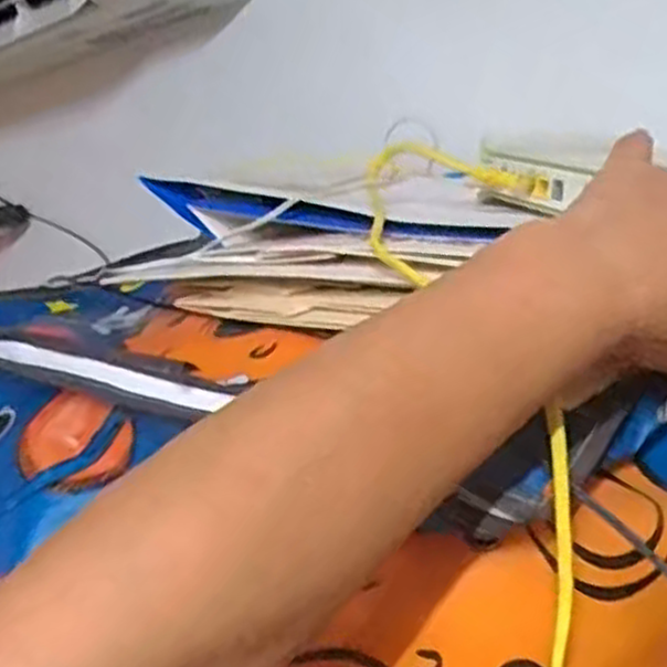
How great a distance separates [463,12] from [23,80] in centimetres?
56.2

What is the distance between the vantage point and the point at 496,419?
269mm

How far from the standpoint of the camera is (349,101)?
1105mm

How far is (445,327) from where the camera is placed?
0.281 metres

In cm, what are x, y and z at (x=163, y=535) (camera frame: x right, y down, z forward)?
(-4.2, 5.0, 21.4)

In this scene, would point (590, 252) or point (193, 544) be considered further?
point (590, 252)

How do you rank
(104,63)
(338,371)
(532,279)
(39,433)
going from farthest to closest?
(104,63) → (39,433) → (532,279) → (338,371)

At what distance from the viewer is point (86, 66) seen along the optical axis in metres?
1.080

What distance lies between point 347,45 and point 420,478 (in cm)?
89.3

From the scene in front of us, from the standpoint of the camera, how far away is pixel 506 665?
359mm

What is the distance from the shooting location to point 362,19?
1041 mm

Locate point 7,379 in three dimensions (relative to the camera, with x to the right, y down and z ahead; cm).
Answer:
(-19.8, 2.8, 52.5)

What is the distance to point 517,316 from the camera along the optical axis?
286 millimetres

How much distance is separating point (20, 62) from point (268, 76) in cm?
30.4

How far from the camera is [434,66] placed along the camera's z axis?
1.109m

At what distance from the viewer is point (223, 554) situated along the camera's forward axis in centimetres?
21.9

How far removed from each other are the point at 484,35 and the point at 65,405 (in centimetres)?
81.7

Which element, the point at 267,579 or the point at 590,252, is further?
the point at 590,252

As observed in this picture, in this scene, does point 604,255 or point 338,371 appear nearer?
point 338,371

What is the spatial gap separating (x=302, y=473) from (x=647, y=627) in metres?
0.215

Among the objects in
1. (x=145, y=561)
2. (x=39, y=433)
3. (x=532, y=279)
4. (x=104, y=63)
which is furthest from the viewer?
(x=104, y=63)

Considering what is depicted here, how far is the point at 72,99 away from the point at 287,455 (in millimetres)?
1026

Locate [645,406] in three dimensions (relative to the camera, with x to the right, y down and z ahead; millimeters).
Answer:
(140, 33, 388)
